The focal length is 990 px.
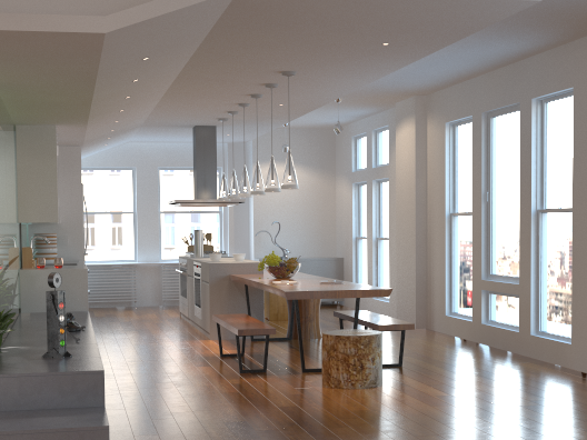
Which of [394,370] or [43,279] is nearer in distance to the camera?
[394,370]

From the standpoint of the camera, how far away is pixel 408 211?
11765 mm

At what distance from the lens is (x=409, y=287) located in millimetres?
11728

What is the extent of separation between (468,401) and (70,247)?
7.06m

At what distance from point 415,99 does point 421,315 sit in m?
2.50

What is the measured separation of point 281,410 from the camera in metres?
6.46

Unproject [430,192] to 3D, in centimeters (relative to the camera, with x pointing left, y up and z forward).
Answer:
(-157, 31, 1140)

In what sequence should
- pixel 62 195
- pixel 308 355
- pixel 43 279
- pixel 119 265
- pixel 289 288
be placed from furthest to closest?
pixel 119 265, pixel 62 195, pixel 43 279, pixel 308 355, pixel 289 288

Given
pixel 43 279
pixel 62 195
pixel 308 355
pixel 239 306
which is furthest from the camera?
pixel 62 195

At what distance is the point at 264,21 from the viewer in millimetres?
6397

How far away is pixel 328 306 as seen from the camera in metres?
14.9

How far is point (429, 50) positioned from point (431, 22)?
40.7 inches

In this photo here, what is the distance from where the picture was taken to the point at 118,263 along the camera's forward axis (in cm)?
1496

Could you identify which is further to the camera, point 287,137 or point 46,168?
point 287,137

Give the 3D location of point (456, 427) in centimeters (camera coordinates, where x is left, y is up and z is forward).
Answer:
(-98, -125, 588)

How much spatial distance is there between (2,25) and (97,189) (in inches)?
398

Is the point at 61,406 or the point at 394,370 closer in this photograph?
the point at 61,406

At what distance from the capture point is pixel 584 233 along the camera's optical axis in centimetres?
805

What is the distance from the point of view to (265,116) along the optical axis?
38.7 ft

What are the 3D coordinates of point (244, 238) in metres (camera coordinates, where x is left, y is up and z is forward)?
(0.78, -0.29, 15.50)

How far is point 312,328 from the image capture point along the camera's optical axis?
10.6 meters

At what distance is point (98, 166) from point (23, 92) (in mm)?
7537

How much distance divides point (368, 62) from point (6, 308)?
3500 millimetres
